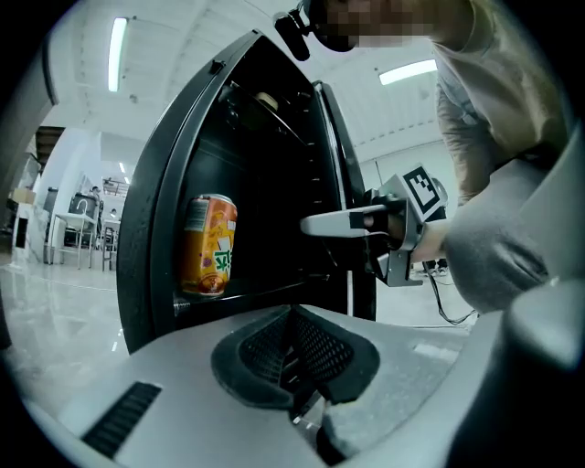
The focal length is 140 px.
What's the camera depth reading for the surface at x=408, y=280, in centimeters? 14.8 centimetres
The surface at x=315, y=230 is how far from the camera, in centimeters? 15.9 centimetres
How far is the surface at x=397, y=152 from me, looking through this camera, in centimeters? 249.8 centimetres
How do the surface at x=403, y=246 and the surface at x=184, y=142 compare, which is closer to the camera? the surface at x=184, y=142
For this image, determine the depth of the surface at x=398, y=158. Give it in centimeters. 250.9 centimetres
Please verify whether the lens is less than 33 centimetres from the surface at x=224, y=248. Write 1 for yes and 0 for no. 1
